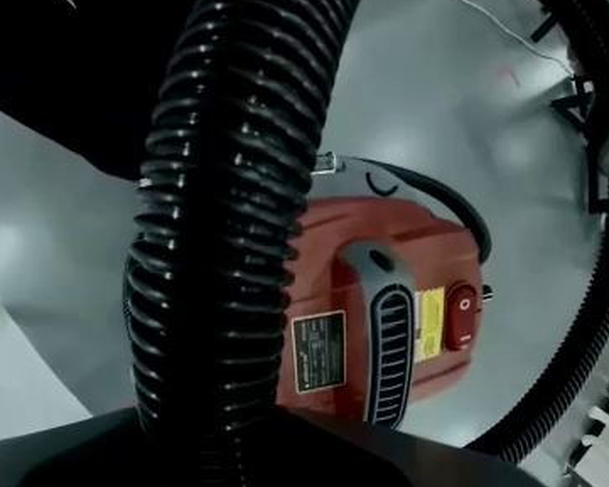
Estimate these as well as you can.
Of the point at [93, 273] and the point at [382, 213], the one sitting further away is the point at [93, 273].
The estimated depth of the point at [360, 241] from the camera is 18.5 centimetres.
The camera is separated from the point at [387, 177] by 30.3 centimetres.
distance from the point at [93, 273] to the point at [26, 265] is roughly 24.5 centimetres
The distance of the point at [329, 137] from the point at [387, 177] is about 38.3 centimetres.
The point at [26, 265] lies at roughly 43.8 centimetres from the camera.
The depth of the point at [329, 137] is 63.8 centimetres.
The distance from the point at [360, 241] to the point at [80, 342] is 75.4 centimetres.
